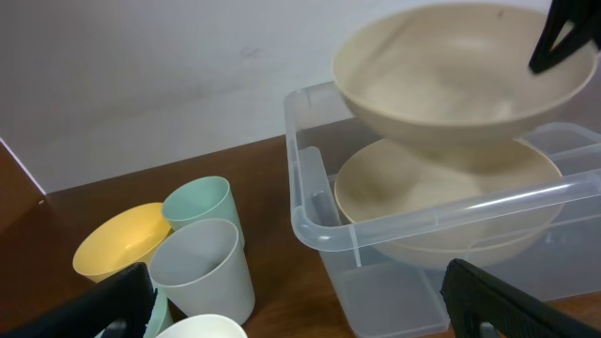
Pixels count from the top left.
Query: How far are the fingers' ends from the container at (x=387, y=289)? Give it in cm. Tell me briefly.
Result: Close to 13.2 cm.
Query: How much lateral travel brings the tool tip in line with the green cup at (x=201, y=201)? Give it in cm. Tell me briefly.
Result: I'd say 11.9 cm left.
Query: What is the projected distance from the fingertips to the green cup at (x=201, y=201) along the approach direction? Give it in cm. Tell me briefly.
Result: Approximately 23.7 cm.
